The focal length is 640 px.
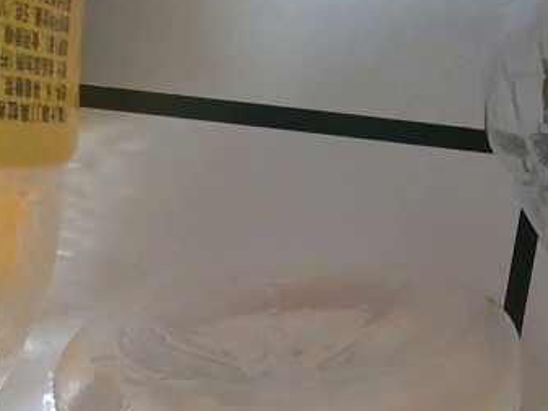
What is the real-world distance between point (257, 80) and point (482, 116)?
4.0 centimetres

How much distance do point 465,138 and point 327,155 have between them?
24 millimetres

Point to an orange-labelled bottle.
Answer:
(293, 384)

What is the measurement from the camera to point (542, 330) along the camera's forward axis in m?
0.116

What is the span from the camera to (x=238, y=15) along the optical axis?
4.45 inches

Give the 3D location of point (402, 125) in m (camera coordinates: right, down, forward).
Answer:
(0.023, -0.014, 0.114)

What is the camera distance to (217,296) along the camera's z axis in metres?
0.115

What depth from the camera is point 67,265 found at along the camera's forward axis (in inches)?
4.69

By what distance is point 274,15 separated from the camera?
4.44 inches

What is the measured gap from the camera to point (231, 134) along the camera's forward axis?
115 millimetres

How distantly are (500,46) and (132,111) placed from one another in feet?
0.213

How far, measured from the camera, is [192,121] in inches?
4.54

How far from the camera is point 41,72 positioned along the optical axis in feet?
0.258

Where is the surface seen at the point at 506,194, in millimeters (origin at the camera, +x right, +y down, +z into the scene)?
(41, -2, 114)

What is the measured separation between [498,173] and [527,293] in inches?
0.89
